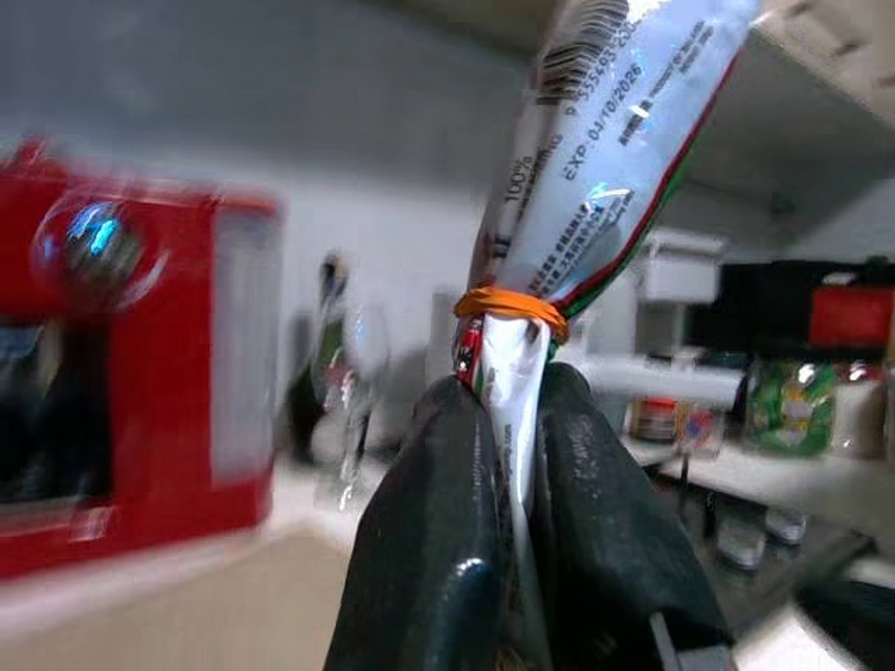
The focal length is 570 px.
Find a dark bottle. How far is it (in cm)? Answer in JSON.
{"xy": [312, 394], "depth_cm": 58.6}
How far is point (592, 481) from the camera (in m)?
0.065
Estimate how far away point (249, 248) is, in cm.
45.2
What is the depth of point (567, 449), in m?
0.069
